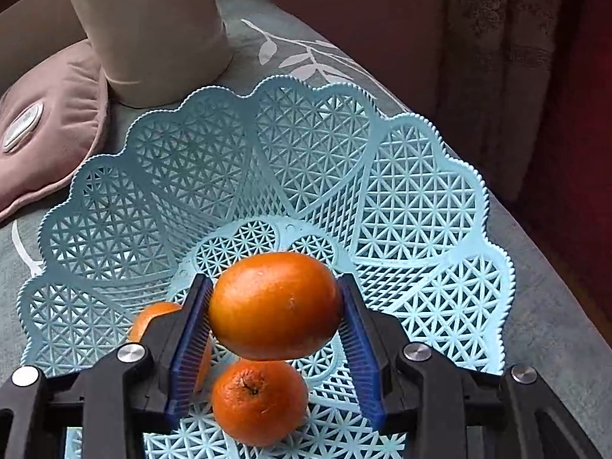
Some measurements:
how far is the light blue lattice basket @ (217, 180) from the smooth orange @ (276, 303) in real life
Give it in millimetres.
It's about 128 millimetres.
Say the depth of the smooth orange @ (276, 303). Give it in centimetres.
Depth: 9.8 centimetres.
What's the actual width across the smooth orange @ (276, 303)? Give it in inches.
Somewhere near 1.5 inches.
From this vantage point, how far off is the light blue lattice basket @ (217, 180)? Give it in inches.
It's about 8.5 inches away.
